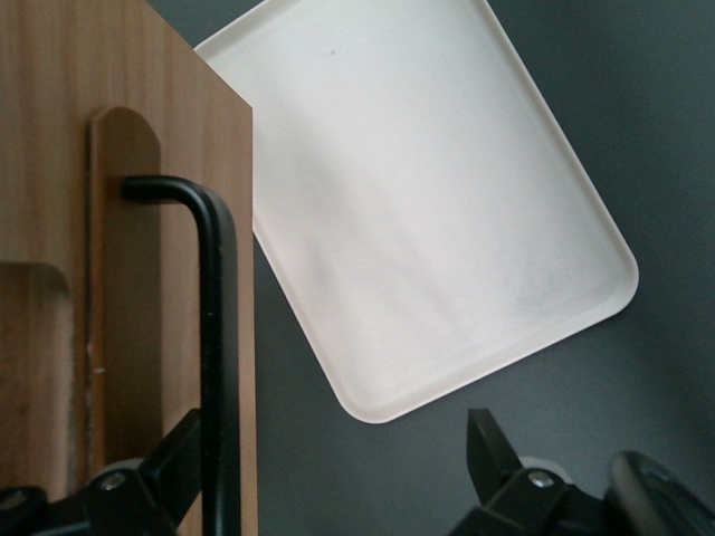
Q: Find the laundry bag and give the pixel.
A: The camera can't see the laundry bag from here.
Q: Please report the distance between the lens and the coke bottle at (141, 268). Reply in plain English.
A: I can't find the coke bottle in this picture.
